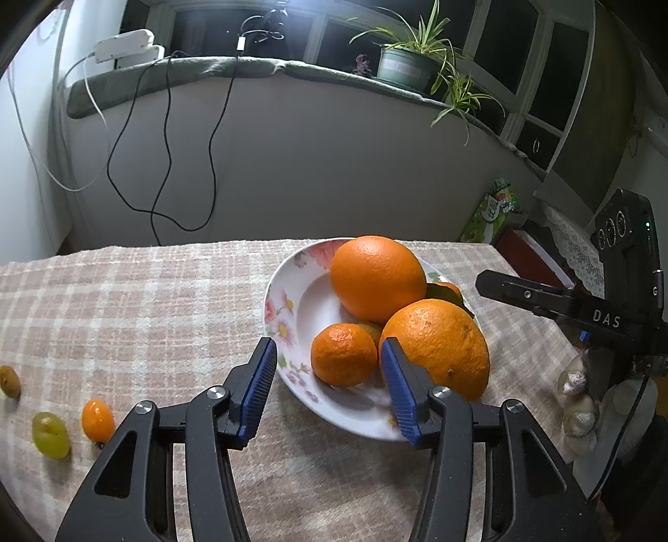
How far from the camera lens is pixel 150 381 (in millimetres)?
132

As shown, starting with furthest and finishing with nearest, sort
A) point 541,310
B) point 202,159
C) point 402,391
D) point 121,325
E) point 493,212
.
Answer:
point 493,212, point 202,159, point 121,325, point 541,310, point 402,391

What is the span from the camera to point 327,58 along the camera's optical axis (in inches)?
34.06

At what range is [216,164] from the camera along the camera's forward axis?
0.426 metres

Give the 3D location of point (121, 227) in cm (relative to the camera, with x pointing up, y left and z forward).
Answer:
(10.6, 44.4, 40.8)

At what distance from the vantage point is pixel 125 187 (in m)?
0.360

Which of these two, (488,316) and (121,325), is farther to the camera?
(488,316)

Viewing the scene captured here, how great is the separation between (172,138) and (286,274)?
1.247ft

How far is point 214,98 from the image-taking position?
0.329 metres

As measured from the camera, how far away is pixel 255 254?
24.4 cm

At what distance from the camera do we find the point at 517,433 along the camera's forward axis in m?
0.050

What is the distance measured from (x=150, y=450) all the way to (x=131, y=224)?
0.542m

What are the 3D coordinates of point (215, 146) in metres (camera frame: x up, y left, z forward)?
(0.242, 0.211, 0.397)

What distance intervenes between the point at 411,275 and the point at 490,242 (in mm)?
767

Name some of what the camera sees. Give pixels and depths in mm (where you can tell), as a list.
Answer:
- white floral plate (288, 309): 175 mm
- green box (493, 211): 715 mm
- kumquat (97, 420)
- brownish fruit (9, 382)
- green grape (51, 435)
- small mandarin (343, 355): 134 mm

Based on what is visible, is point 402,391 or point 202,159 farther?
point 202,159

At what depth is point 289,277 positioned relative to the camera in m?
0.190

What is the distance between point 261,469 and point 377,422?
0.243 ft
